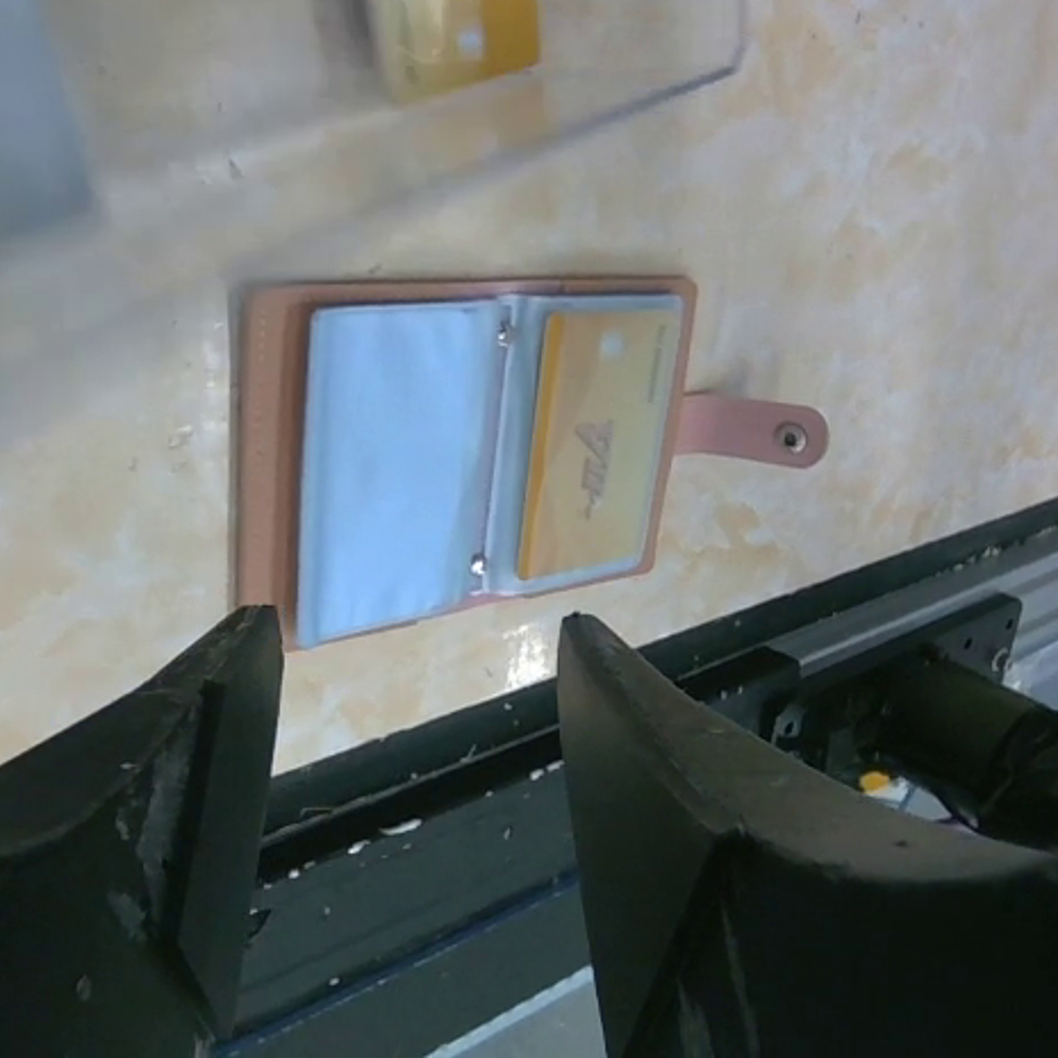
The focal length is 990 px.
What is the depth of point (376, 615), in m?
0.293
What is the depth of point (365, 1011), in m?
0.358
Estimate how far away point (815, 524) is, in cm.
41.5
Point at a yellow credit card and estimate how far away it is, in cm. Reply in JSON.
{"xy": [453, 12], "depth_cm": 24.8}
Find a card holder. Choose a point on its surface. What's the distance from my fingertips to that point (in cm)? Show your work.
Where the fingertips would meet: at (412, 640), depth ≈ 14.9 cm
Card holder: at (465, 410), depth ≈ 28.4 cm
Ahead = object depth - fingertip depth = 28.4 - 14.9 = 13.5 cm
Right of the fingertips ≈ 1.5 cm
Down from the fingertips ≈ -4.9 cm
Total distance = √(ahead² + right² + down²) = √(13.5² + 1.5² + (-4.9)²) = 14.4 cm
